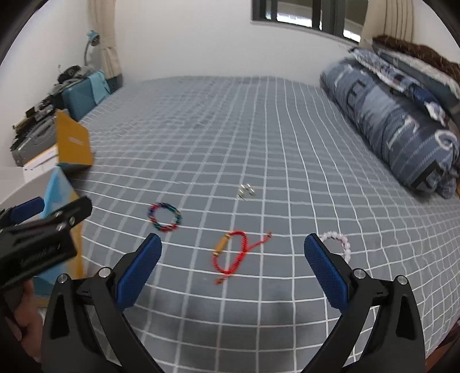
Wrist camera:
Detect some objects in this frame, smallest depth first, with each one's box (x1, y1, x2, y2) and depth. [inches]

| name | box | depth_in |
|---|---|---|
| red braided bracelet | [212, 231, 272, 284] | 9.8 |
| multicolored bead bracelet | [148, 203, 182, 232] | 10.7 |

